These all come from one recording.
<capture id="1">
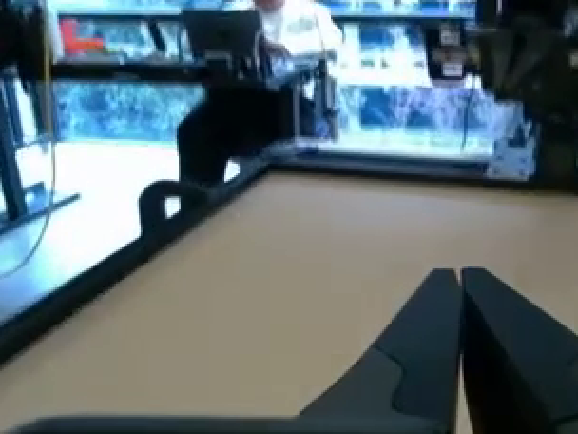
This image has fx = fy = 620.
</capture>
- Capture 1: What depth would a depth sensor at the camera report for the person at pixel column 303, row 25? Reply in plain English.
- Around 2.40 m.
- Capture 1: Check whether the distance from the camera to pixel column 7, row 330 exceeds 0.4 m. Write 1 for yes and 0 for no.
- 1
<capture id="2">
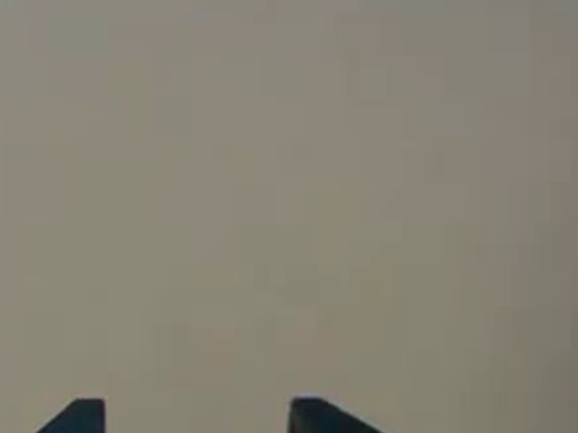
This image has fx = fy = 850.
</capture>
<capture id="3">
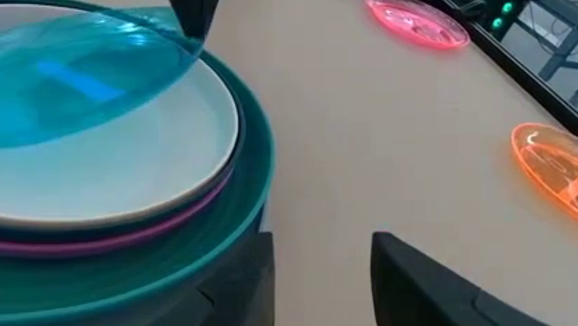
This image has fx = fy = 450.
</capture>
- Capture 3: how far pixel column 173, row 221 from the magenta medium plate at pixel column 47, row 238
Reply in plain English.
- The distance is about 0.05 m.
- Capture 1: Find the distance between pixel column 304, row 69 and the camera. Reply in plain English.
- Pixel column 304, row 69 sits about 2.21 m away.
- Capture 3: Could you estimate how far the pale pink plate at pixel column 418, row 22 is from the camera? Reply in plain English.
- Its depth is about 0.65 m.
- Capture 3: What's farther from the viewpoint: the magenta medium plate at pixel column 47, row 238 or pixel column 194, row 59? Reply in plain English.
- The farther one is pixel column 194, row 59.
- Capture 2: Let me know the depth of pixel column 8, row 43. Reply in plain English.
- 0.28 m, roughly.
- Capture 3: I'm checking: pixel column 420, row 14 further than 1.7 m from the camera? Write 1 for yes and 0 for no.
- 0
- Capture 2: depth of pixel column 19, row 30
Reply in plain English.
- Somewhere near 0.28 m.
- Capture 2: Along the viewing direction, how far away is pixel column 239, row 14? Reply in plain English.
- 0.28 m or so.
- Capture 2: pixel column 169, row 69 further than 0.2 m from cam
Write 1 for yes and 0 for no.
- 1
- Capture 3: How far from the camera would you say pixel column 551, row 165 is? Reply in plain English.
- About 0.45 m from the camera.
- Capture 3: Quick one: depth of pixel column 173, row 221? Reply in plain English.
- Depth: 0.21 m.
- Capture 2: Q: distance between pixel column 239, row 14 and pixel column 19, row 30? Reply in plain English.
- About 0.08 m, straight-line.
